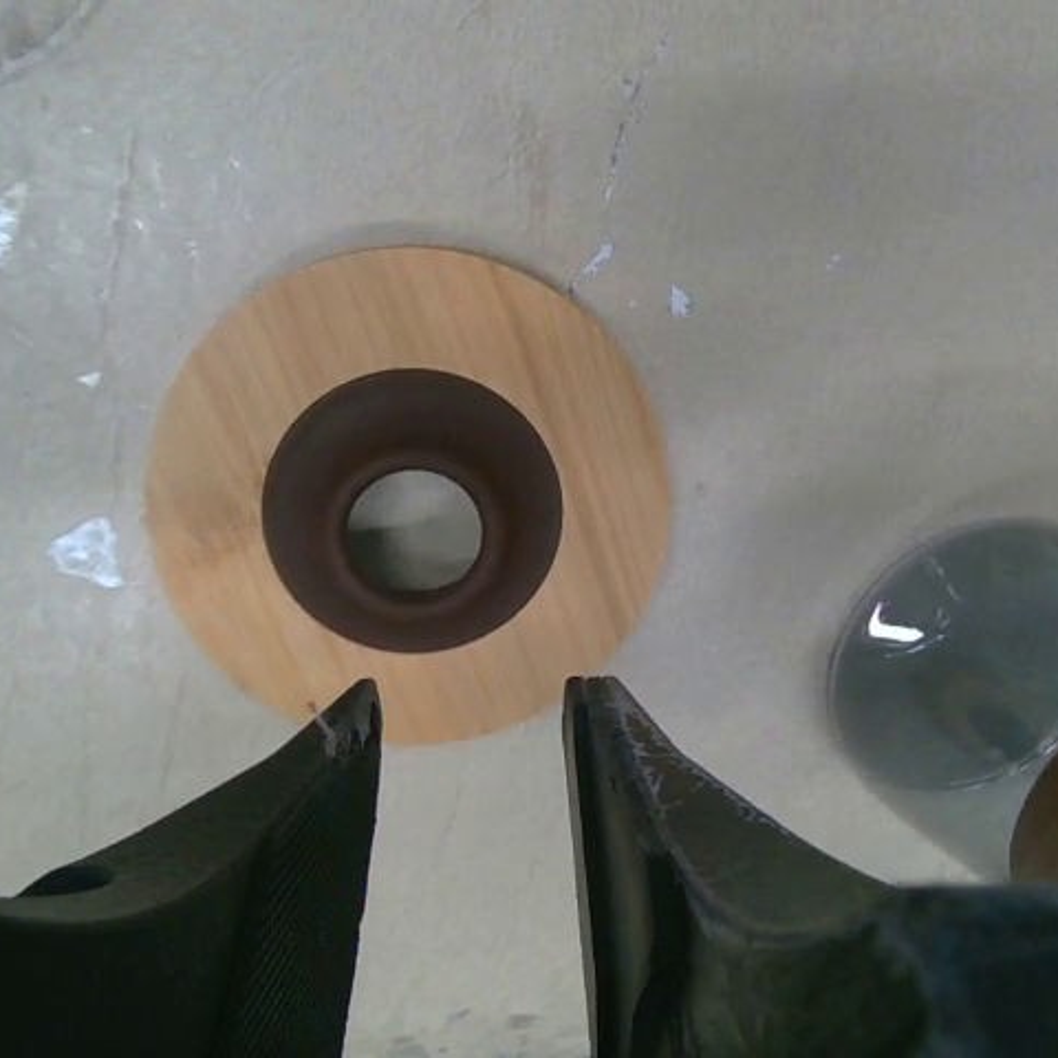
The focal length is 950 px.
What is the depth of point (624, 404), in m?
0.22
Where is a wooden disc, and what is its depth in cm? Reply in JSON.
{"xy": [373, 314], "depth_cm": 20.4}
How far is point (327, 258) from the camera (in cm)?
20.0
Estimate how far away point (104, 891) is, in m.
0.07
